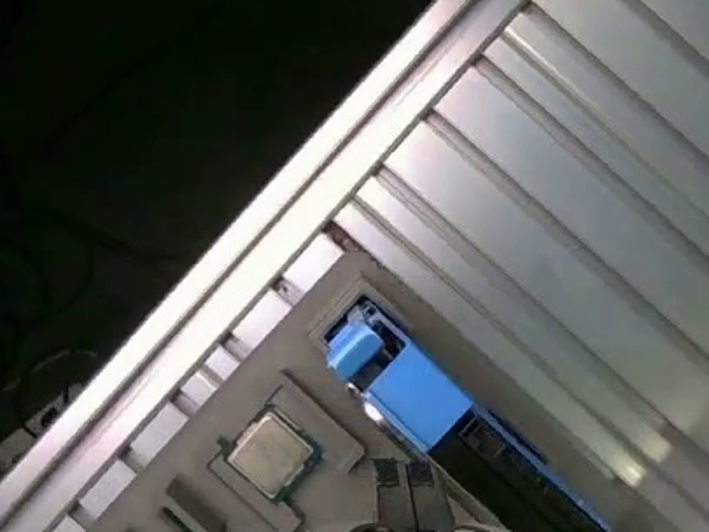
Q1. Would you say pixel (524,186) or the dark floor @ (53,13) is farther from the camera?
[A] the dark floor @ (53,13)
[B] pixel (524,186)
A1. [A] the dark floor @ (53,13)

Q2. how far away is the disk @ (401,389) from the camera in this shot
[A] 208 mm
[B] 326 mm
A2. [A] 208 mm

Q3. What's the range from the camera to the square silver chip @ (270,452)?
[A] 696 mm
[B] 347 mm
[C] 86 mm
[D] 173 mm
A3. [B] 347 mm

